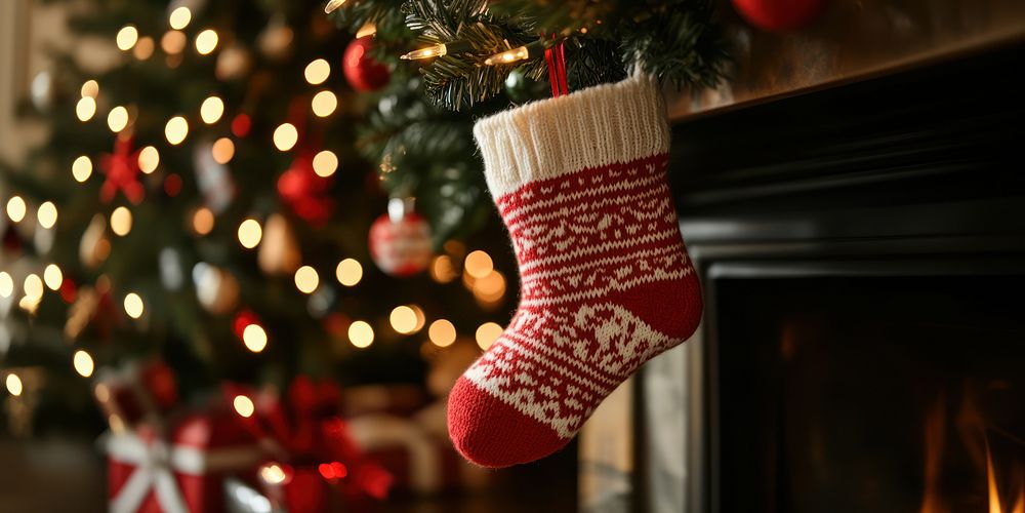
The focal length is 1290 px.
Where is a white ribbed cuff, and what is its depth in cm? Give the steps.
Pixel: (572, 133)
Opposite edges: (484, 156), (664, 111)
Apparent span = sqrt((664 - 484)^2 + (156 - 111)^2) = 186 px
Actual span: about 14.2 cm
Depth = focal length * actual span / apparent span = 1290 * 14.2 / 186 = 98.5 cm
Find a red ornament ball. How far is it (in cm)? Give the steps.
Pixel: (401, 244)
Opposite edges: (370, 231), (431, 257)
Apparent span = sqrt((431 - 370)^2 + (257 - 231)^2) = 66 px
Actual span: about 7.3 cm
Depth = focal length * actual span / apparent span = 1290 * 7.3 / 66 = 142.7 cm
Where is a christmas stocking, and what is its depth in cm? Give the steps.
Pixel: (577, 268)
Opposite edges: (531, 459), (620, 83)
Apparent span = sqrt((620 - 531)^2 + (459 - 83)^2) = 386 px
Actual span: about 29.8 cm
Depth = focal length * actual span / apparent span = 1290 * 29.8 / 386 = 99.6 cm
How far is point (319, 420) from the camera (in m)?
1.540
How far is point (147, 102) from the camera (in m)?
1.863
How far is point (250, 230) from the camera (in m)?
1.760
